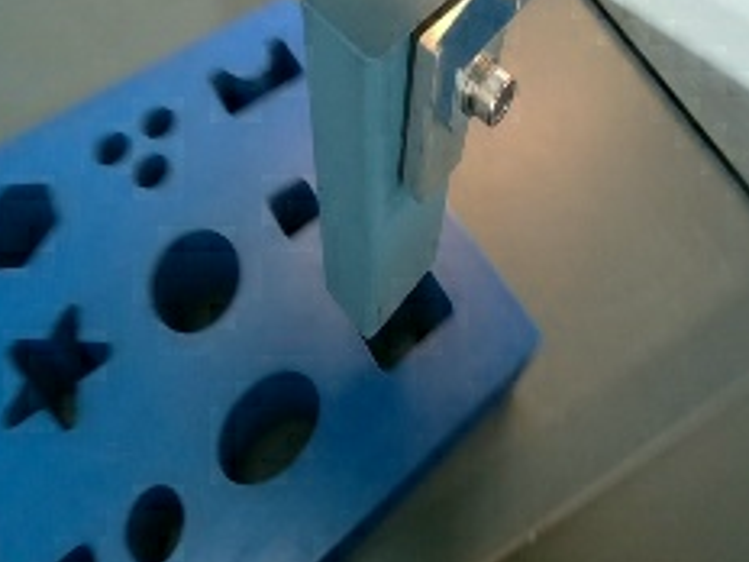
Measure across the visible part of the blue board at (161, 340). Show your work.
Physical size: about 22.7 cm
Edge pixels: (16, 144), (321, 557)
Size in pixels = sqrt((321 - 16)^2 + (557 - 144)^2) = 513 px
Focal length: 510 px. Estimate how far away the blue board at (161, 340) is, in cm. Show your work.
Depth = focal length * physical size / size in pixels = 510 * 22.7 / 513 = 22.6 cm
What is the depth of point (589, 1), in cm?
41.9
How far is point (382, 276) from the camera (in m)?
0.166
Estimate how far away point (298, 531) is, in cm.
19.2
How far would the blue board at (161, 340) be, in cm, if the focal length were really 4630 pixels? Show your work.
Depth = focal length * physical size / size in pixels = 4630 * 22.7 / 513 = 204.9 cm
